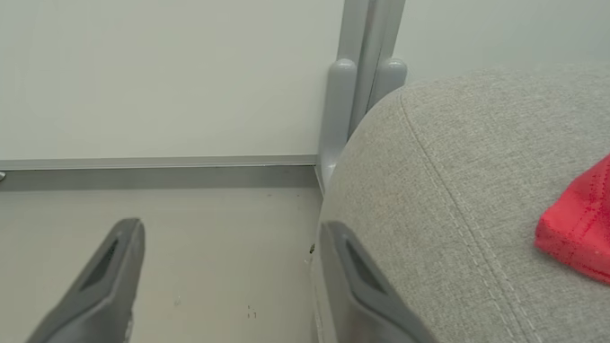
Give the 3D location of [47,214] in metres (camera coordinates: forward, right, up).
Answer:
(0.637, -0.407, -0.067)

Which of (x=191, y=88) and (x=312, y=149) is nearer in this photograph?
(x=191, y=88)

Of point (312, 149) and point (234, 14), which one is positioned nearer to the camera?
point (234, 14)

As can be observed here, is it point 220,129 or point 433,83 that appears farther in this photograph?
point 220,129

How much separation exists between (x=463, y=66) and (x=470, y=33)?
4.5cm

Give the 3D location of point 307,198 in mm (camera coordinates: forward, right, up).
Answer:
(728, 3, -45)

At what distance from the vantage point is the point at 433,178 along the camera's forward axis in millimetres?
274

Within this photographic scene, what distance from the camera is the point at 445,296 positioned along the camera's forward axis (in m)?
0.222

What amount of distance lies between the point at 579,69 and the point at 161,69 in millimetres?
451

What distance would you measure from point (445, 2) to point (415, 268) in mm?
448

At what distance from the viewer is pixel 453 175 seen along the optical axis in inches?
10.56

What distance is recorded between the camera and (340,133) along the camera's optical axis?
0.663m

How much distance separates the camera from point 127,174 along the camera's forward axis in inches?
28.90

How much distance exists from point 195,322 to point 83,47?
0.386 meters

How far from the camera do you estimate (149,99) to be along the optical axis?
0.603 m

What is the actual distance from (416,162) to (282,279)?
34.5 cm

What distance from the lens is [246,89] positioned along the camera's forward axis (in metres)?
0.620

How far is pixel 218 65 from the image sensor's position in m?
0.593

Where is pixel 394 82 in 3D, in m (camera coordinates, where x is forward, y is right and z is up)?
(0.639, 0.118, 0.120)

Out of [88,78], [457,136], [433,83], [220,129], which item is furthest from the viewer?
[220,129]

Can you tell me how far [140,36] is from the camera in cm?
55.0

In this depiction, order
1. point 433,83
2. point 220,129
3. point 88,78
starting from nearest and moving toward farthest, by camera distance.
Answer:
point 433,83
point 88,78
point 220,129

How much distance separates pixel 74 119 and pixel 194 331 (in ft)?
1.154
